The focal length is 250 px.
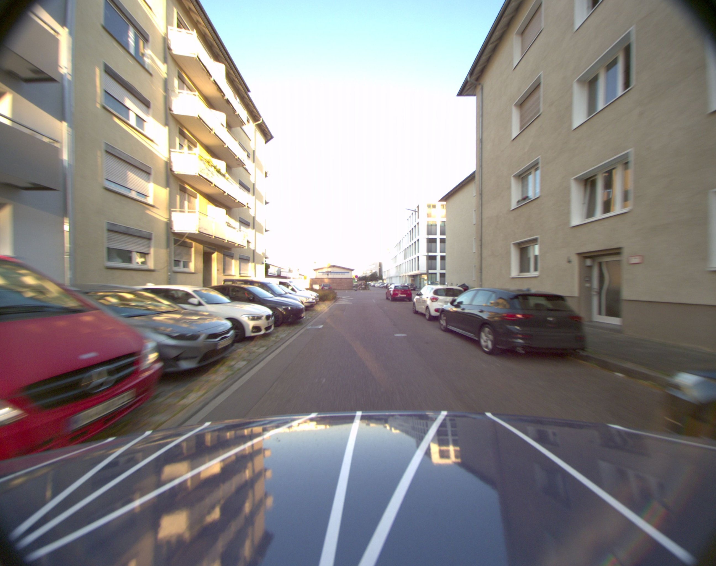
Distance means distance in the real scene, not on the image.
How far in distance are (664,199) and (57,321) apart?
35.6 ft

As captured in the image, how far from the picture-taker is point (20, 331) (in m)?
2.31

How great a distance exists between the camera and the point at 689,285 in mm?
5255

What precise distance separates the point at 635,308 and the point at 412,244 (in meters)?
52.1

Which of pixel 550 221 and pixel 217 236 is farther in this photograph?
pixel 217 236

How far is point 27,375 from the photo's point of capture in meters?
1.95

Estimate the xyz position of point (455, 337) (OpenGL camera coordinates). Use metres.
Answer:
(2.67, -1.41, -6.96)

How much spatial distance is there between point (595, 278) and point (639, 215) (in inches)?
87.1

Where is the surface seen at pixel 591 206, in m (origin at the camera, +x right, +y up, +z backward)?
(7.41, 2.52, -8.05)

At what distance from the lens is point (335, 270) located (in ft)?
158

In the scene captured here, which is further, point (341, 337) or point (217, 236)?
point (217, 236)

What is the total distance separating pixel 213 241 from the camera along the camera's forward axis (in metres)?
14.0

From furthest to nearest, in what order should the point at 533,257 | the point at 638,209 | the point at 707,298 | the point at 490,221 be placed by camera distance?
the point at 490,221
the point at 533,257
the point at 638,209
the point at 707,298

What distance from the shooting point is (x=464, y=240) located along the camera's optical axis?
27.1 meters

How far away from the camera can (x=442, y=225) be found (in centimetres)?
4981

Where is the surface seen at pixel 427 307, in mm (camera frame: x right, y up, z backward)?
(2837, -881, -10456)

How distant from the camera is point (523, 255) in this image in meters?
11.2

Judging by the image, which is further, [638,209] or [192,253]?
[192,253]

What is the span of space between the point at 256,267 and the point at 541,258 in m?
20.1

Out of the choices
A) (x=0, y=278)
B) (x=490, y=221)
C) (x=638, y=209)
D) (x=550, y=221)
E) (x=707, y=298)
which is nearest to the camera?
(x=0, y=278)

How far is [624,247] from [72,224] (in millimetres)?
15899

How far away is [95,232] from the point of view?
852 centimetres

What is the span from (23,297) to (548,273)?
12354 mm
